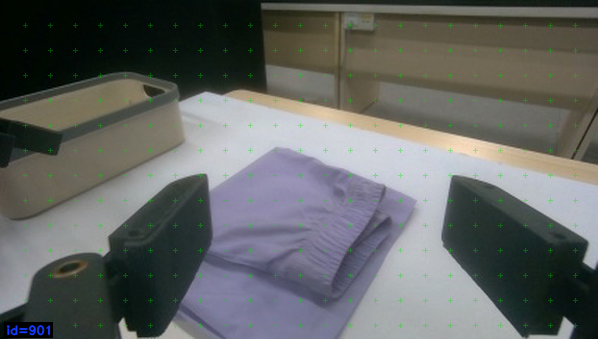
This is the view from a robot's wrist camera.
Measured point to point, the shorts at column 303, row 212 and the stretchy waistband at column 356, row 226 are 6 centimetres apart.
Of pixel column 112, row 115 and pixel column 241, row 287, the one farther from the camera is pixel column 112, row 115.
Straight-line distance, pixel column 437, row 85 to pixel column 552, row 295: 174 centimetres.
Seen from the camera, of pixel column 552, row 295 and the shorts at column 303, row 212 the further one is the shorts at column 303, row 212.
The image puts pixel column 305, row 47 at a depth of 193 centimetres.
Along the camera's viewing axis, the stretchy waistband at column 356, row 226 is 27 centimetres out.
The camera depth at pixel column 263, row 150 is 47 centimetres.
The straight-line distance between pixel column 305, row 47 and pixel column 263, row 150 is 164 centimetres.
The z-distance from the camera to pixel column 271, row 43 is 206 centimetres.
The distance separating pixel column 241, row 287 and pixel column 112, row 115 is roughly 29 centimetres.
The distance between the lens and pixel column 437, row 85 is 159 centimetres.
